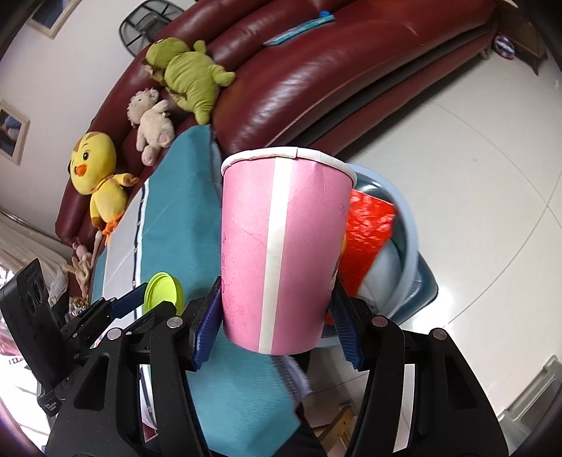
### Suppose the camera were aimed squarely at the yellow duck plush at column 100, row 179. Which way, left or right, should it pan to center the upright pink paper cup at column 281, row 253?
right

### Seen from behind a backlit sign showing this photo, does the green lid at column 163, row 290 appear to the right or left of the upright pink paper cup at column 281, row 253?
right

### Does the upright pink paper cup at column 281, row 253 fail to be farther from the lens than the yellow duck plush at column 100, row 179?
yes

